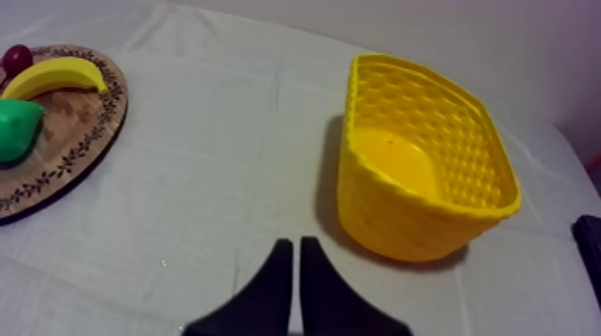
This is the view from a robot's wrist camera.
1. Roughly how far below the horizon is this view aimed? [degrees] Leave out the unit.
45
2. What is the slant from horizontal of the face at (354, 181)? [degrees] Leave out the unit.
76
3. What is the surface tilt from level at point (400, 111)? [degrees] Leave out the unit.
81
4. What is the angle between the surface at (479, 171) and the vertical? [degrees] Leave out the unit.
10
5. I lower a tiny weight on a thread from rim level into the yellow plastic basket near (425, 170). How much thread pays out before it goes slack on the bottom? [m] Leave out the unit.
0.10
